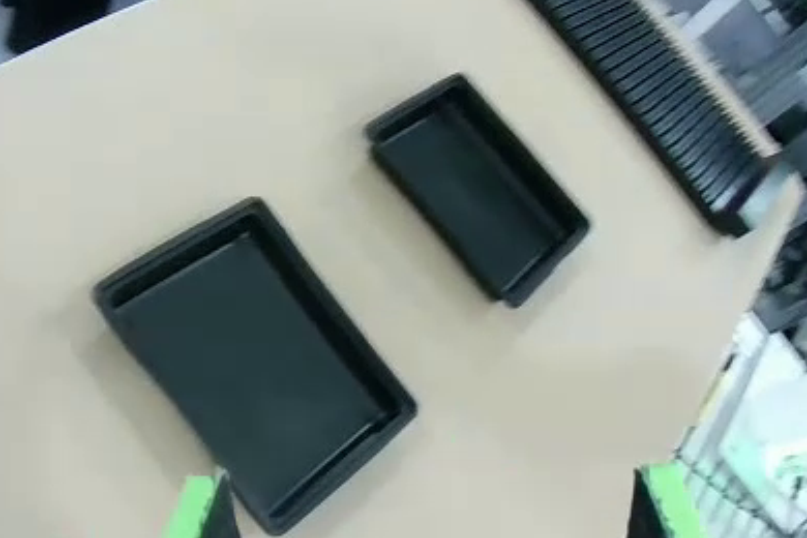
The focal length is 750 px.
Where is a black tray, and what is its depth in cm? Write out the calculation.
Location: (224, 315)
Endpoints: (169, 240), (347, 477)
Span in pixels = √((347 − 169)² + (477 − 240)²) = 296 px
Physical span ≈ 18.8 cm
Depth = focal length × physical span ÷ span in pixels = 750 × 18.8 ÷ 296 = 47.6 cm
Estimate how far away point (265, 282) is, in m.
0.52
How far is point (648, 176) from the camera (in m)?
0.80
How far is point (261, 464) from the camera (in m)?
0.46
